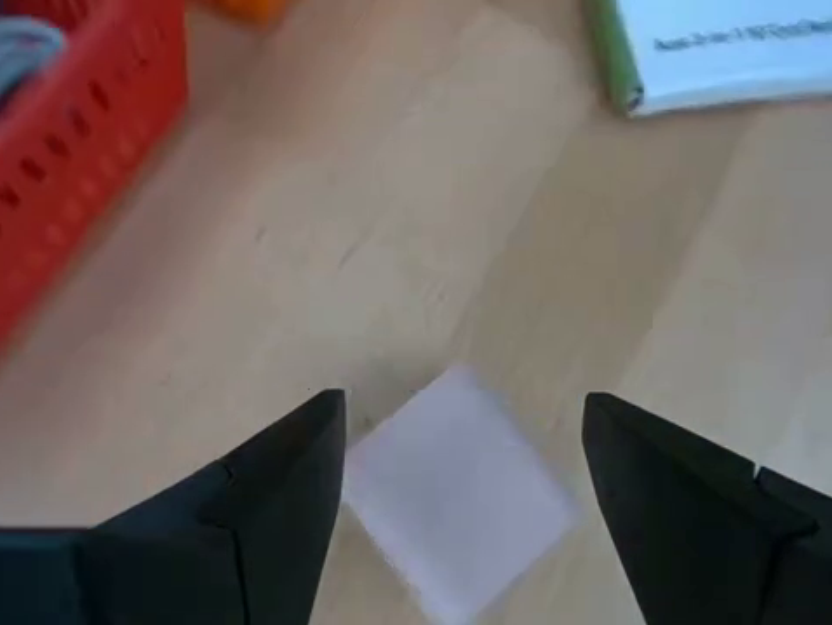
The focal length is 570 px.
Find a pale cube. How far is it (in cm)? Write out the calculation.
Pixel: (456, 497)
Edge pixels: (392, 414), (516, 578)
Size in pixels = sqrt((516 - 392)**2 + (578 - 414)**2) = 206 px
Real size ~ 4.2 cm
Distance = focal length * real size / size in pixels = 570 * 4.2 / 206 = 11.6 cm
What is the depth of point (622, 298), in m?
0.160
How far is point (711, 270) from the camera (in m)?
0.165
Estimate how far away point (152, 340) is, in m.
0.144
